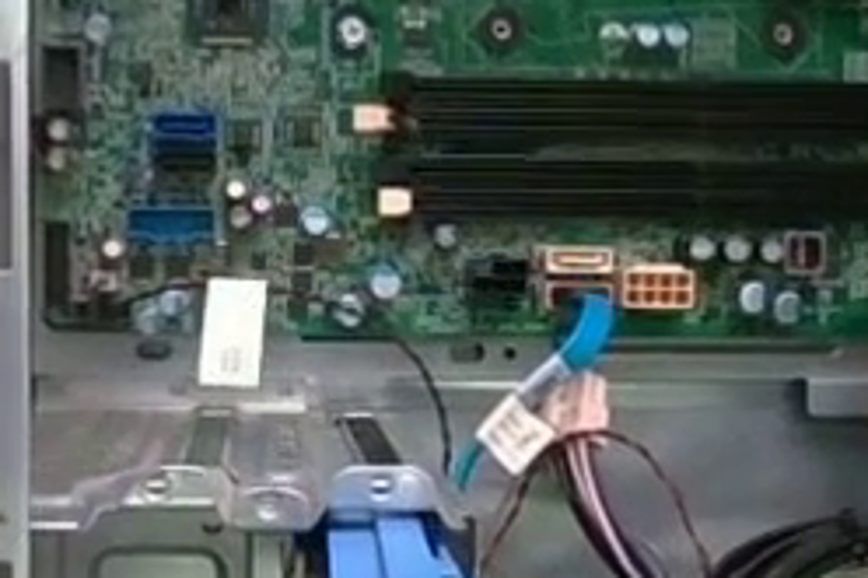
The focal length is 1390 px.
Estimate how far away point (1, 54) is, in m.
0.210
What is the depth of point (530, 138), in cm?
35.9
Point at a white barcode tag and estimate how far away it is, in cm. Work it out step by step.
Position in the image: (236, 306)
Opposite edges: (228, 387), (236, 279)
Size in the image = sqrt((236 - 228)**2 + (387 - 279)**2) = 108 px
Physical size ~ 2.4 cm
Distance from the camera = focal length * physical size / size in the image = 1390 * 2.4 / 108 = 30.9 cm
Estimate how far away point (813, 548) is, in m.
0.333
